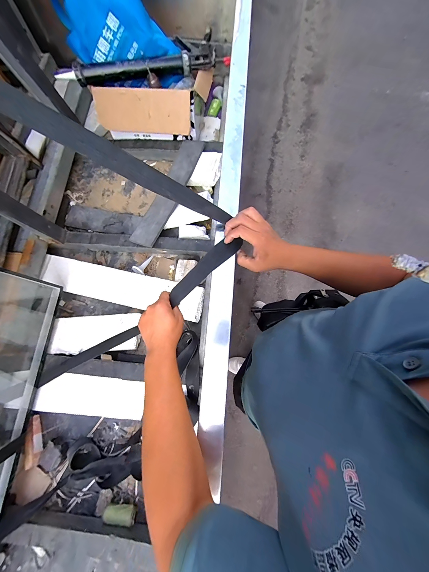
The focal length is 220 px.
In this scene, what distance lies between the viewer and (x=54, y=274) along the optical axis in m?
0.765

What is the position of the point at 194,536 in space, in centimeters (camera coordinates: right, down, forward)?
(-2.1, 25.8, 22.2)

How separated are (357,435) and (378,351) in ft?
0.262

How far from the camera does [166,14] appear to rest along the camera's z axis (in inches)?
36.75

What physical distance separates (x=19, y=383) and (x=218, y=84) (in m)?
1.377

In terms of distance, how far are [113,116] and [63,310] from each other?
2.428 feet

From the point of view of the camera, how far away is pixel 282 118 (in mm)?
1894

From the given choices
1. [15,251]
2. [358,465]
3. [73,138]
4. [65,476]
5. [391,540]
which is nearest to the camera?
[391,540]

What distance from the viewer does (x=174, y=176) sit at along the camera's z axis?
80.7cm

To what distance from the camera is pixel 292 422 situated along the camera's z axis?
232 mm

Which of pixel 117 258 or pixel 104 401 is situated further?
pixel 117 258

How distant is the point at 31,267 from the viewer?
0.750m

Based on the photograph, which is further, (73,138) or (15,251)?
(15,251)

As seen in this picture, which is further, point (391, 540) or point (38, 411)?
point (38, 411)

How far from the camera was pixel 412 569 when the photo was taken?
0.117 meters

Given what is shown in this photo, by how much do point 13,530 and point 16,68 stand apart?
1283 mm

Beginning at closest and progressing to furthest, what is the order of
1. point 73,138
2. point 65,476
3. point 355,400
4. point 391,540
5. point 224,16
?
1. point 391,540
2. point 355,400
3. point 73,138
4. point 65,476
5. point 224,16

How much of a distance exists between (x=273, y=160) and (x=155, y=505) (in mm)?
2076

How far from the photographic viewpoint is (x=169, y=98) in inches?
28.63

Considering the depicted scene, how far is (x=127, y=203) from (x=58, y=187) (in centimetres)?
26.5

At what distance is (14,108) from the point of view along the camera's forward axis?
320mm

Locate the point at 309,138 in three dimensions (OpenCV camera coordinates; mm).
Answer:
(811, -1256, 1832)

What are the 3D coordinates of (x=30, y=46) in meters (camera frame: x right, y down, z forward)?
(-0.800, -1.043, 0.938)
